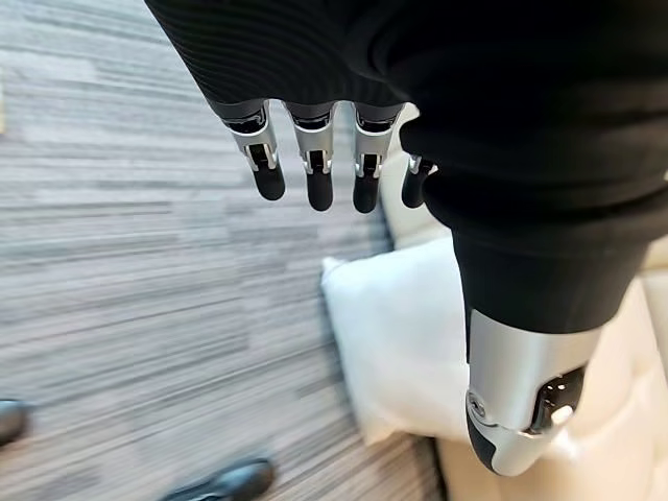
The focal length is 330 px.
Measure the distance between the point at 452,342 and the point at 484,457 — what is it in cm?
44.5

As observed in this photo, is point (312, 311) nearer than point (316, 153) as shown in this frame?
No

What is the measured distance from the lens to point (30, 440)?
1.402 ft

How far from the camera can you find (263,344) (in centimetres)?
62.3

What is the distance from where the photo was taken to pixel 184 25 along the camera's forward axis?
2.56 inches

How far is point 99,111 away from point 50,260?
25.1cm

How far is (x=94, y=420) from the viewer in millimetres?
470

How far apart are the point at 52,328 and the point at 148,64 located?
0.47 metres

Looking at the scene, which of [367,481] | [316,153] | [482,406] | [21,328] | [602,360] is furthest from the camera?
[367,481]

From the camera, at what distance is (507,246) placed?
51 mm

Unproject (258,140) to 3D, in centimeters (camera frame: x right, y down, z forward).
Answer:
(-3.4, -5.4, 13.9)

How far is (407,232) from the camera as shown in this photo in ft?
2.42

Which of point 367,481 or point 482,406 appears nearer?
point 482,406

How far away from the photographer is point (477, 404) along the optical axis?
0.07 meters

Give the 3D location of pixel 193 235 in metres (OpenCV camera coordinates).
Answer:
(-0.260, -0.059, 0.582)

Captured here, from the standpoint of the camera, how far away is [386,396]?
2.013 ft

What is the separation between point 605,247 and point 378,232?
2.612 feet
